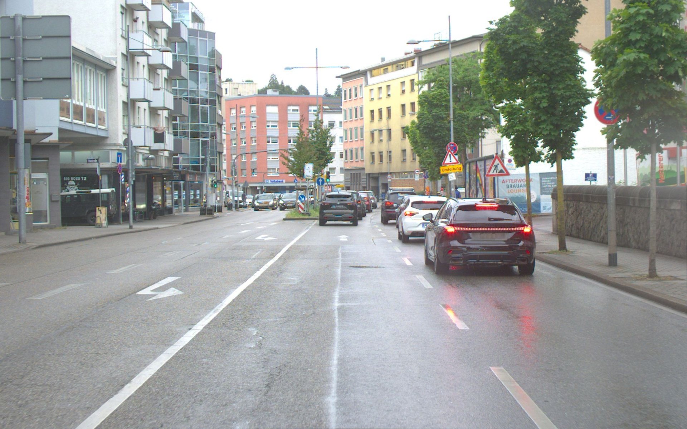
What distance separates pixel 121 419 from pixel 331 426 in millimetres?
1459

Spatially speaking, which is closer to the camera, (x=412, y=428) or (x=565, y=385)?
(x=412, y=428)

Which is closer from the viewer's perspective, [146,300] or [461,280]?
[146,300]

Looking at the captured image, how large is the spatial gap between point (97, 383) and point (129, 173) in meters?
60.6

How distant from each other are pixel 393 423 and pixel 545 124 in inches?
810

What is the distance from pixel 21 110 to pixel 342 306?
30438mm

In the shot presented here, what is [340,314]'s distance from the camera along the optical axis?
15.8m

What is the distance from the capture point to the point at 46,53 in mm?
42882

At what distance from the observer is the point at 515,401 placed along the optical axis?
9.25 m

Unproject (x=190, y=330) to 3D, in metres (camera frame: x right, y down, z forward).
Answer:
(-1.68, 1.34, 13.71)

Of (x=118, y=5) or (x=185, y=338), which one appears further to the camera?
(x=118, y=5)

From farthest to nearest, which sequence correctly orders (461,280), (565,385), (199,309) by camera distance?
(461,280) → (199,309) → (565,385)

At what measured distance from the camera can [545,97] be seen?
28.1 meters

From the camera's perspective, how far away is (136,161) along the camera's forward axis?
7028 centimetres

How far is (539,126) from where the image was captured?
33562 millimetres

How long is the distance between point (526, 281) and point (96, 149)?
51.7 meters

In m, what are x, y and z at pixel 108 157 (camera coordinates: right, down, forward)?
(-13.39, -3.02, 70.58)

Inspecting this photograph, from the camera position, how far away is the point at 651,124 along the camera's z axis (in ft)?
65.1

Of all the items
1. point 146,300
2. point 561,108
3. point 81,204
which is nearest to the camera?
point 146,300

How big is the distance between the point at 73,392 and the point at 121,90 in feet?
204

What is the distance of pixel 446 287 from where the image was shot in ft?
66.6

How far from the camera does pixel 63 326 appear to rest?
553 inches

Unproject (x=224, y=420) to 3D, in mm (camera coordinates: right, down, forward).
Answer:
(-810, 1452, 8495)
